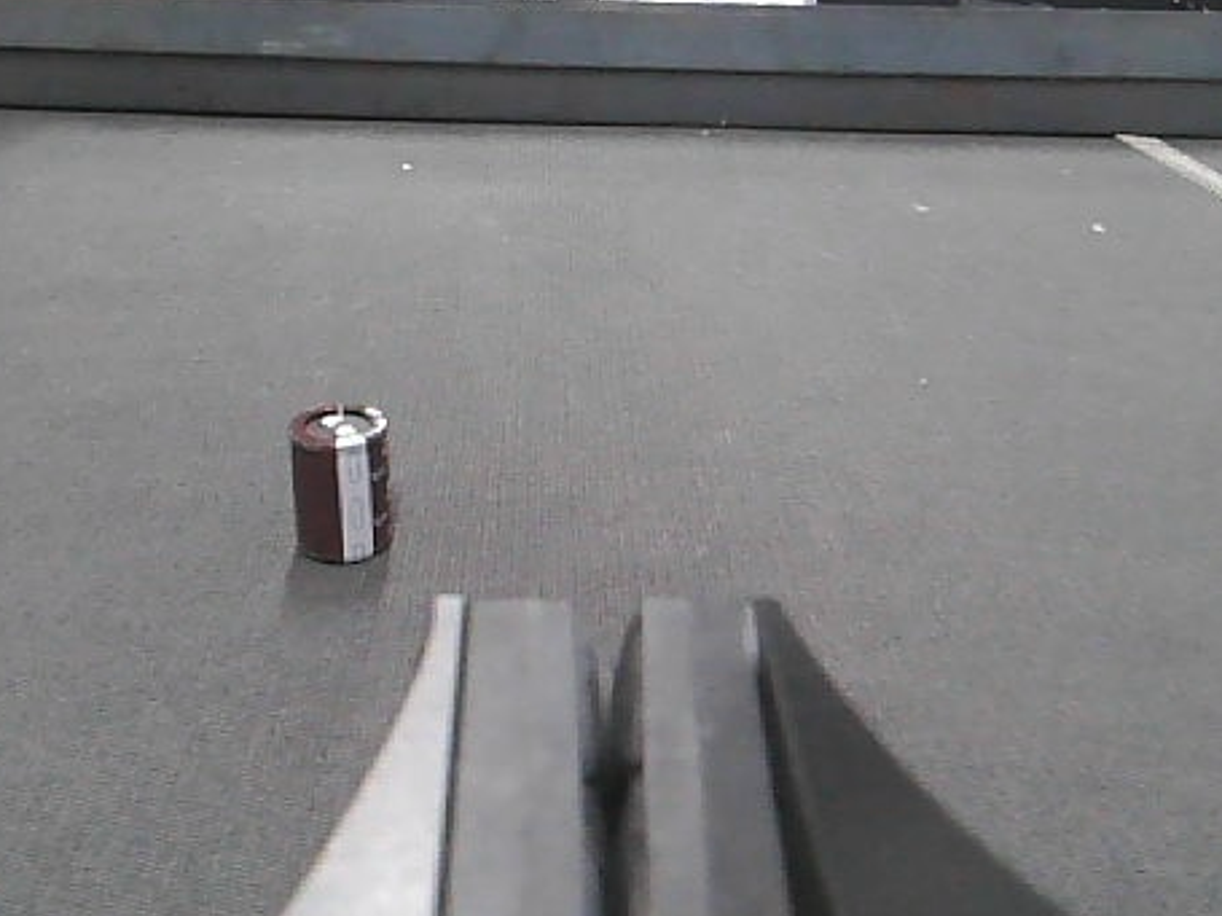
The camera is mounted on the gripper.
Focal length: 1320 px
In which direction, right or left, would the cylindrical capacitor travel across the frame if it were taken away from the middle? Format: JSON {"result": "left"}
Which side of the photo is the cylindrical capacitor not on, left or right? Format: JSON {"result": "right"}
